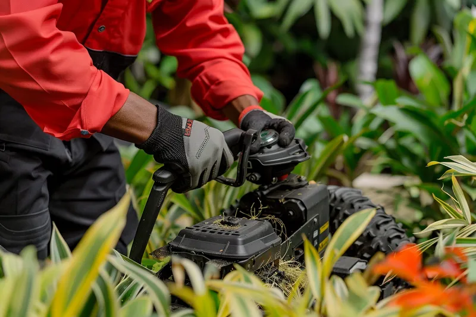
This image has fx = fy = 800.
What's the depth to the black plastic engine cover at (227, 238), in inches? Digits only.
52.4
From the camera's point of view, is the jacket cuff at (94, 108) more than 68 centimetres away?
Yes.
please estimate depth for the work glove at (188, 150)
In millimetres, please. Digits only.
1425
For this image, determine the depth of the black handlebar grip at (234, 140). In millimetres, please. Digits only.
1496
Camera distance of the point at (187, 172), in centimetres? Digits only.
144.3
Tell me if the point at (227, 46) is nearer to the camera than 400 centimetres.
Yes.
